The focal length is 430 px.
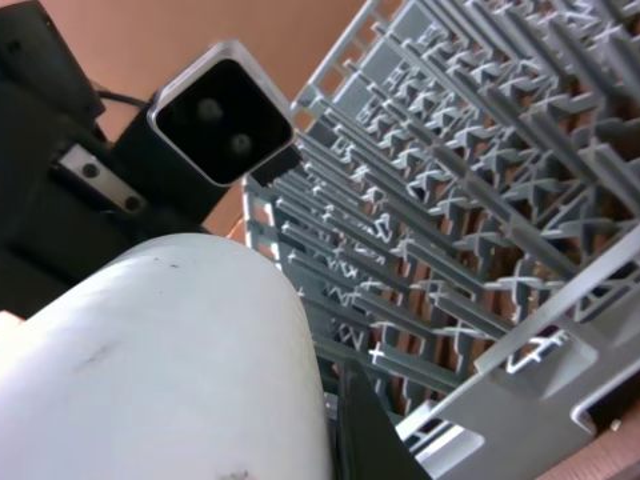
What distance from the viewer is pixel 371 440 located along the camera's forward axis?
0.060 metres

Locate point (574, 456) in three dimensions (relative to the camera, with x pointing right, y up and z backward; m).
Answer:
(0.140, -0.119, -0.236)

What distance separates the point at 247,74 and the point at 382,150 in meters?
0.381

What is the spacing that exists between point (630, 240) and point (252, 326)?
0.156 meters

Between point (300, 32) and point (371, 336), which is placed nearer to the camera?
point (371, 336)

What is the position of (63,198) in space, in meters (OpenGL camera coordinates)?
(-0.097, 0.016, -0.163)

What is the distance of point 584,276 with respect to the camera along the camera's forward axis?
0.567 ft

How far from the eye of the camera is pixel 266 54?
697mm

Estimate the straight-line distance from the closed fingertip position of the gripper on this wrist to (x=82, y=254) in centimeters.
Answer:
11.9

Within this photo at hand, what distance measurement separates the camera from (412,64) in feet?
1.764

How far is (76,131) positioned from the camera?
15.8 cm

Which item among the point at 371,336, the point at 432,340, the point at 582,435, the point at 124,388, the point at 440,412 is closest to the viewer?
the point at 124,388

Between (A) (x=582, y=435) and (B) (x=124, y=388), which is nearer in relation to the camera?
(B) (x=124, y=388)

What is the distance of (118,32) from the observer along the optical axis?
64.7 centimetres

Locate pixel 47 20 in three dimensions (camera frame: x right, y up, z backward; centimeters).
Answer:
(-13.0, 10.4, -20.3)

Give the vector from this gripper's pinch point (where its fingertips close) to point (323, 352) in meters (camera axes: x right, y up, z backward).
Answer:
(0.003, -0.050, -0.230)

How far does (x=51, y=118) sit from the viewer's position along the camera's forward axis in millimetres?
131

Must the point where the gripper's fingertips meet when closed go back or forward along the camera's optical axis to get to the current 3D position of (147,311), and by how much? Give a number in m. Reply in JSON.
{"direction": "back", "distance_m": 0.018}

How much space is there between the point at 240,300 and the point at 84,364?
0.109ft

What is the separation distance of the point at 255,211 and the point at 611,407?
429 mm

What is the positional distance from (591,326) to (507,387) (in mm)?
46

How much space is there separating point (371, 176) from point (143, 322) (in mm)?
312

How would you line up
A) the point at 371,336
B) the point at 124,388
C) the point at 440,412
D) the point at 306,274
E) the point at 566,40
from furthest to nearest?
1. the point at 306,274
2. the point at 371,336
3. the point at 566,40
4. the point at 440,412
5. the point at 124,388

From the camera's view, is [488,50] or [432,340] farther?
[488,50]

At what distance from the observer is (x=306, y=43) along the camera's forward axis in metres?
0.701

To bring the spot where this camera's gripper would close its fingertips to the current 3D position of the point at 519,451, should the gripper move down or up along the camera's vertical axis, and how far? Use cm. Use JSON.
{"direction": "down", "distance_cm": 7.8}

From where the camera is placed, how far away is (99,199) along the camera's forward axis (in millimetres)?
166
